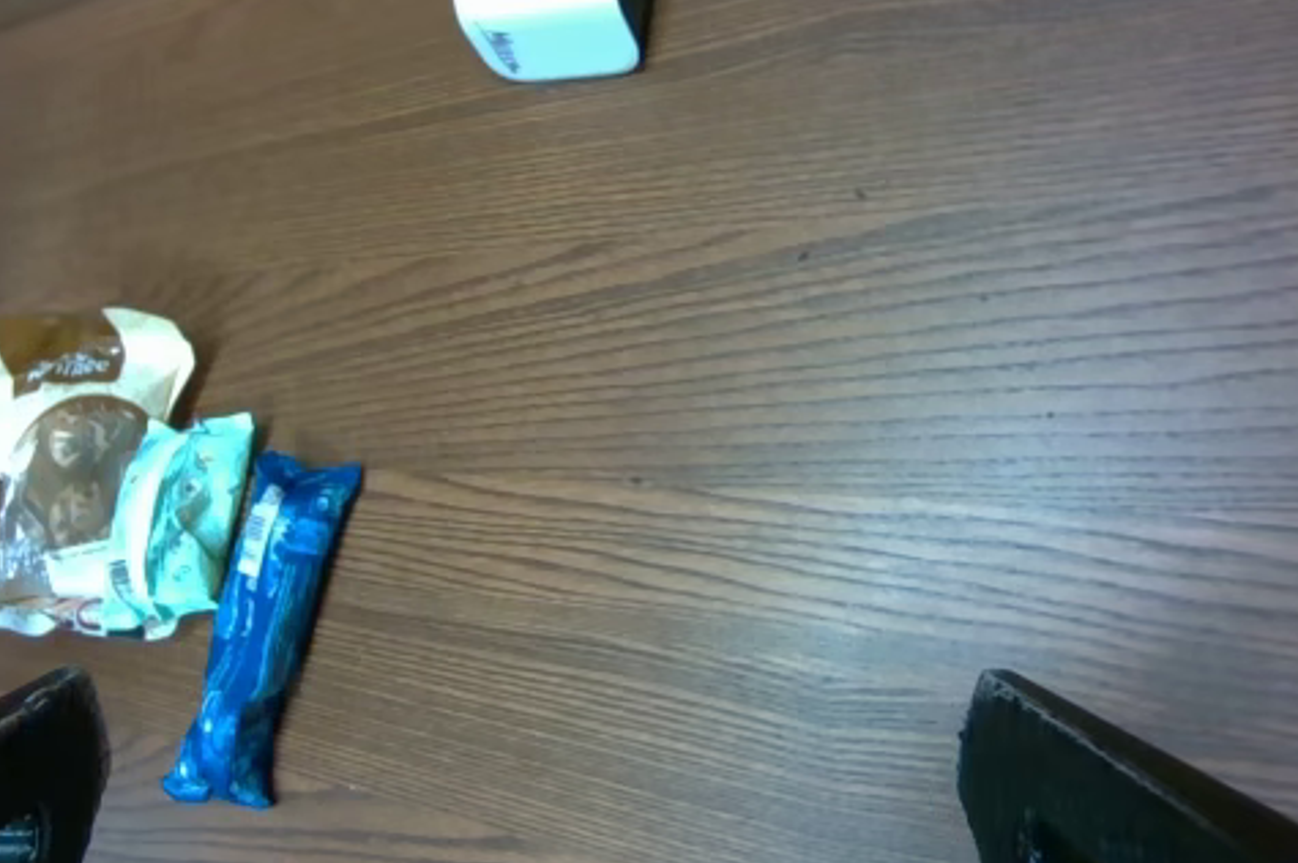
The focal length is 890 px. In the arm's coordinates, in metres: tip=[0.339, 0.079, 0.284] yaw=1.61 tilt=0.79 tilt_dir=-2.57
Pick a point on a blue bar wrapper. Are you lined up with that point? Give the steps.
Blue bar wrapper: pixel (301, 495)
Where the gripper would land if lowered straight down: (869, 631)
Error right in the image ≈ -0.276 m
Error up in the image ≈ 0.066 m
Image right, in the arm's axes = (cos(yaw), sin(yaw)) = (cos(1.61), sin(1.61)) = (-0.039, 0.999)
Image up, in the arm's axes = (-sin(yaw), cos(yaw)) = (-0.999, -0.039)
Move = error right × image right + error up × image up = -0.276 × (-0.039, 0.999) + 0.066 × (-0.999, -0.039) = (-0.055, -0.278) m
Goal = tip + move = (0.339, 0.079) + (-0.055, -0.278) = (0.284, -0.199) m
Distance to move = √((-0.055)² + (-0.278)²) = 0.283 m
Lined up (within 0.02 m)? 0.283 ≥ 0.02, so no
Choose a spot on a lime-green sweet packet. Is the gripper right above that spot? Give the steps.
Lime-green sweet packet: pixel (143, 583)
Where the gripper would land if lowered straight down: (869, 631)
Error right in the image ≈ -0.365 m
Error up in the image ≈ 0.019 m
Image right, in the arm's axes = (cos(yaw), sin(yaw)) = (cos(1.61), sin(1.61)) = (-0.039, 0.999)
Image up, in the arm's axes = (-sin(yaw), cos(yaw)) = (-0.999, -0.039)
Move = error right × image right + error up × image up = -0.365 × (-0.039, 0.999) + 0.019 × (-0.999, -0.039) = (-0.005, -0.365) m
Goal = tip + move = (0.339, 0.079) + (-0.005, -0.365) = (0.334, -0.286) m
Distance to move = √((-0.005)² + (-0.365)²) = 0.365 m
Lined up (within 0.02 m)? 0.365 ≥ 0.02, so no
